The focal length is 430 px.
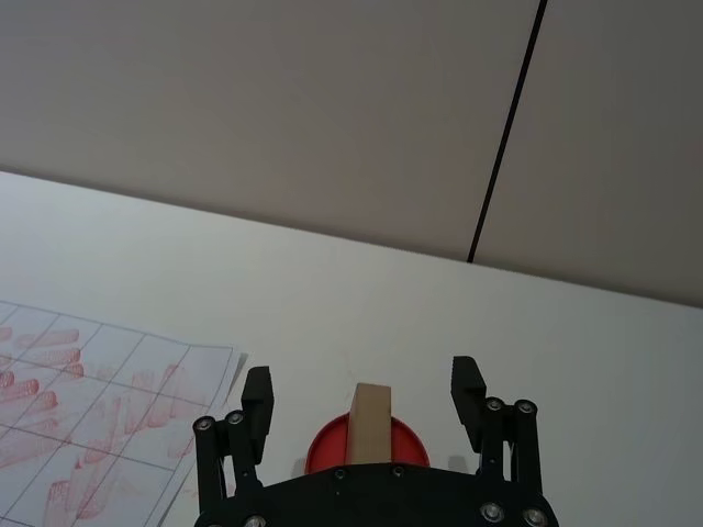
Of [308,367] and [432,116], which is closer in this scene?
[308,367]

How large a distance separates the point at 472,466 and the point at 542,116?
22.3 cm

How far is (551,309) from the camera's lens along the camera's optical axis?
31.2 cm

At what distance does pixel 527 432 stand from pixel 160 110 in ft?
1.169

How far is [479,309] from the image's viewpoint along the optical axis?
1.021ft

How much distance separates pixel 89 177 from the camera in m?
0.422

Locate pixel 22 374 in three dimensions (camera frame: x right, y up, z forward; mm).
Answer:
(-200, -68, 262)

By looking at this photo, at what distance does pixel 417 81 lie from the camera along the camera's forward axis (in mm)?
293

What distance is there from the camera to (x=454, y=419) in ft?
0.837

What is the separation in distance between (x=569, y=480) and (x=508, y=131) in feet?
0.722

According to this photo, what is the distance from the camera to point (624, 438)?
0.252m

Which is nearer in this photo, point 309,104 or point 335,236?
point 309,104

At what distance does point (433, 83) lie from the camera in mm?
291

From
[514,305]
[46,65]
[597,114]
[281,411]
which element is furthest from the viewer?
[46,65]

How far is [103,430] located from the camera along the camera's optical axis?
23.9 cm

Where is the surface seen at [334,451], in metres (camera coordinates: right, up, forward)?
(-0.008, -0.101, 0.230)

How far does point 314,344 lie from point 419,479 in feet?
0.606

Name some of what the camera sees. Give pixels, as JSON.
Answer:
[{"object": "stamp", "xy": [370, 421]}]
